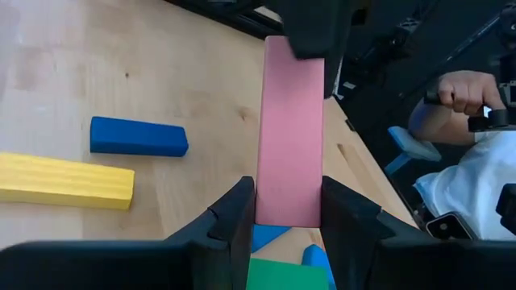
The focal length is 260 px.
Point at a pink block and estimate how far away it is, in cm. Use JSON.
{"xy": [289, 178], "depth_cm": 9.6}
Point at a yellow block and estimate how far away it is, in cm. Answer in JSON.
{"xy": [40, 180], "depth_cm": 14.8}
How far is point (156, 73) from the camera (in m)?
0.278
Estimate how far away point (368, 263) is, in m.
0.063
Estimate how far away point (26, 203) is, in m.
0.149
